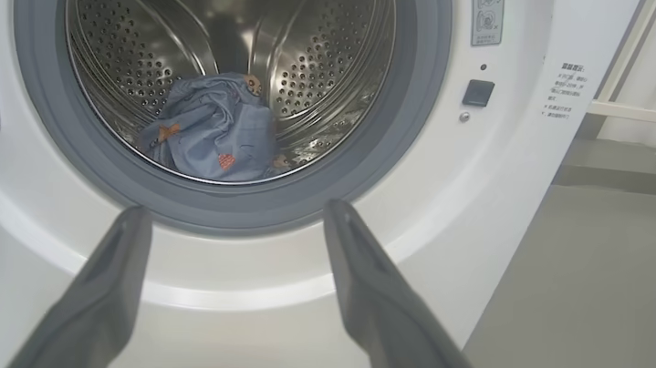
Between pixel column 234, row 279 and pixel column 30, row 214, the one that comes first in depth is pixel column 30, row 214.
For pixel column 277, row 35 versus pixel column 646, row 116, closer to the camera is pixel column 277, row 35.
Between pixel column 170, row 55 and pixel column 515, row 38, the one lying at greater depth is pixel column 170, row 55.
